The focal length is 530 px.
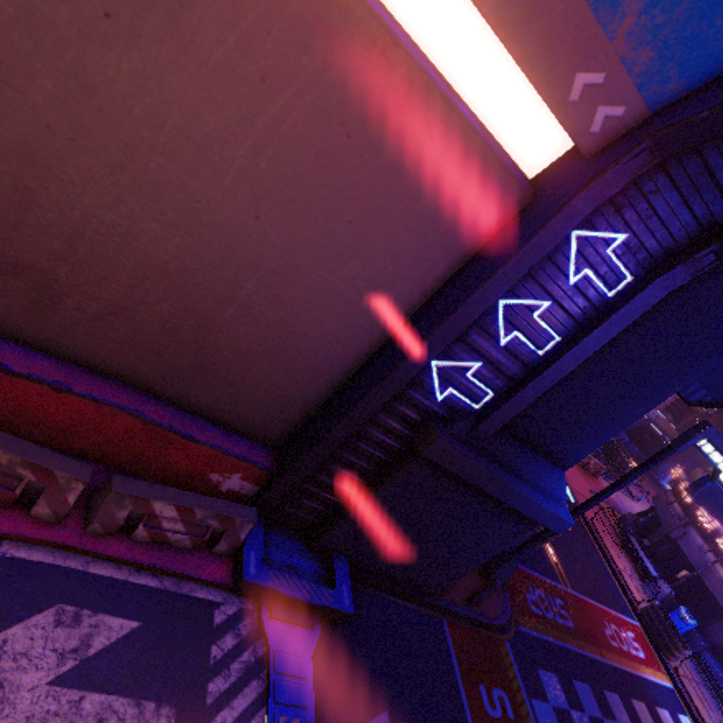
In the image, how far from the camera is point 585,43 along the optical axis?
20.5 ft

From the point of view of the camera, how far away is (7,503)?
725 cm

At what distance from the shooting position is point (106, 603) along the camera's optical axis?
738cm

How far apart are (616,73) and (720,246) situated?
117 inches

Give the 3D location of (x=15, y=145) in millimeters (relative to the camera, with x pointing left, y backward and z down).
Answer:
(3828, -6332, -2358)

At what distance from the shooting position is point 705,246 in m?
7.63

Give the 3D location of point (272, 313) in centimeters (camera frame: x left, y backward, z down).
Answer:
(135, -836, -69)

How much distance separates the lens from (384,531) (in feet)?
34.6

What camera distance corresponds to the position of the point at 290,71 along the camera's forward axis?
21.2ft

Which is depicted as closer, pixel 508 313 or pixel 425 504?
pixel 508 313

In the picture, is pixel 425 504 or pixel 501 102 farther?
pixel 425 504

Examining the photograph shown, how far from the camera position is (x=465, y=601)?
13.1 metres

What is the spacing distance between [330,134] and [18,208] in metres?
3.86

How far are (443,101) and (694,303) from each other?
5.42 meters

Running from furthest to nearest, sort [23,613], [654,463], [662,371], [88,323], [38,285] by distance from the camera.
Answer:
[654,463], [662,371], [88,323], [38,285], [23,613]

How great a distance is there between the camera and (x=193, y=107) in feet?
21.3

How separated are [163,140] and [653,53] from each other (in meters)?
5.73

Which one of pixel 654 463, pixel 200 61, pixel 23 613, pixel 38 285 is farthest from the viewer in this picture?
pixel 654 463

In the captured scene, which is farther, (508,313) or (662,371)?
(662,371)

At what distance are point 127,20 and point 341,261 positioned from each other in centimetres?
361

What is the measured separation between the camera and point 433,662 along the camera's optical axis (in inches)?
433

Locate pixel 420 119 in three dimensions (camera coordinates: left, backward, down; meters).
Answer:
(-0.78, -6.98, -3.03)

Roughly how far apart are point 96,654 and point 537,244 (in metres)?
8.14
